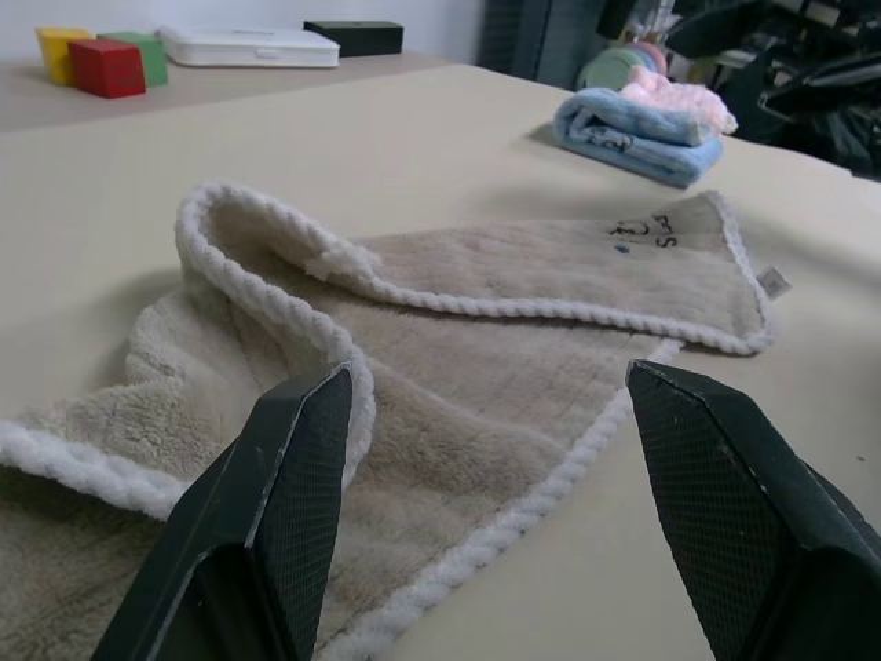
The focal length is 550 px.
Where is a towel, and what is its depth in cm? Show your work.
Location: (665, 145)
Endpoints: (559, 107), (716, 162)
Apparent span = √((716 − 559)² + (162 − 107)²) = 166 px
Actual span ≈ 16.1 cm
Depth = focal length × actual span / apparent span = 550 × 16.1 / 166 = 53.3 cm
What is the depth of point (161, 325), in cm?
19.4
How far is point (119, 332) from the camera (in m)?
0.205
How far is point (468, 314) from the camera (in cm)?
25.1
